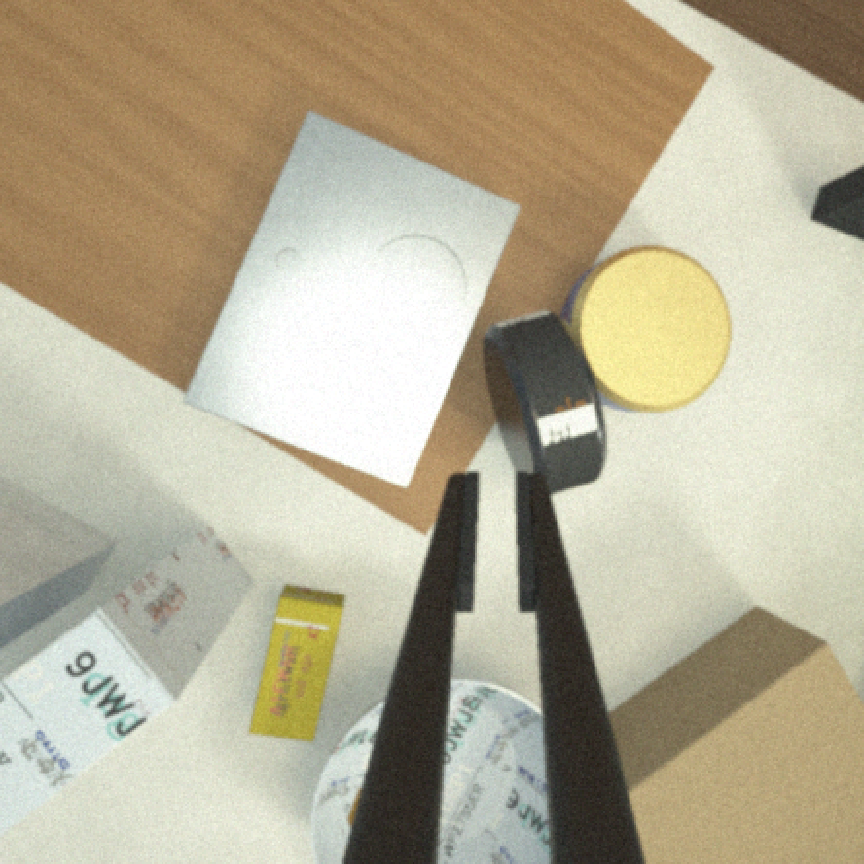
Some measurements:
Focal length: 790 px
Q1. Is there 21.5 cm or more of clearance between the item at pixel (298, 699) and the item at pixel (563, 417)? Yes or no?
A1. no

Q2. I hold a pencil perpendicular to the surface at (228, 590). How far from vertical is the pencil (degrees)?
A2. 90

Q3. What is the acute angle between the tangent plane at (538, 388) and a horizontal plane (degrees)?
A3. 13

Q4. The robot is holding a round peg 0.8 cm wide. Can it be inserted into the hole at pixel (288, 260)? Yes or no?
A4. yes

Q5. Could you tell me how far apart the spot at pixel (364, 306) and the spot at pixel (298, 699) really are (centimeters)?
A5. 18.9

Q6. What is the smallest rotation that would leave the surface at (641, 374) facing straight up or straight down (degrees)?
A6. 0

